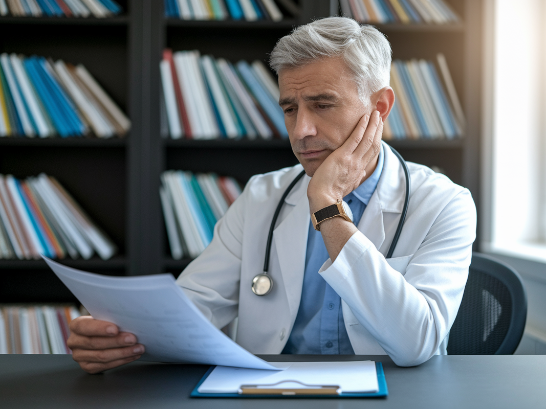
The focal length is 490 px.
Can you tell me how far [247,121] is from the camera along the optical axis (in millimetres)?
2088

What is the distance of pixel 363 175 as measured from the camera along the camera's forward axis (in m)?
1.22

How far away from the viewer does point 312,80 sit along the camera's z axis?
1.15 m

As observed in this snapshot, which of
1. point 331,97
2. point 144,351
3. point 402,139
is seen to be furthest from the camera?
point 402,139

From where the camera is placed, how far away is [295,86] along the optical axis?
1.17 meters

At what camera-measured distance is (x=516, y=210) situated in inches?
81.7

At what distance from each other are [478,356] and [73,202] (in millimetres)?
1838

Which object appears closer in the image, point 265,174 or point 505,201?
point 265,174

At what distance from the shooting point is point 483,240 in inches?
81.7

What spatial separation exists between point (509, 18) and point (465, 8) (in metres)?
0.20

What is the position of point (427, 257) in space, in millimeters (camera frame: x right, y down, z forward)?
(317, 110, 996)

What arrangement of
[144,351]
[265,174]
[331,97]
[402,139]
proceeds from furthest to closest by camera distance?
[402,139]
[265,174]
[331,97]
[144,351]

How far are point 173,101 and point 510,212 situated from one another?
1.51m

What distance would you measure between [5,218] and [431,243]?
1791 mm

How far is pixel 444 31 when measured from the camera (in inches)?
83.8

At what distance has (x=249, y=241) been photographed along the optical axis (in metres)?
1.30

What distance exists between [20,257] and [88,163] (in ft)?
1.73

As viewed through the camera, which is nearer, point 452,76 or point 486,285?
point 486,285

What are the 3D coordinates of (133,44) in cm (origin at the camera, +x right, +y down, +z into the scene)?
(-58, -66, 204)

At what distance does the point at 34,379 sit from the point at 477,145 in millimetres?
1872

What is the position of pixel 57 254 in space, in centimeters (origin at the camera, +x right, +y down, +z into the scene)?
(-92, 21, 211)

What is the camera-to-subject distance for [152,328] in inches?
28.1

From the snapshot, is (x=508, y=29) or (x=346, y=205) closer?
(x=346, y=205)
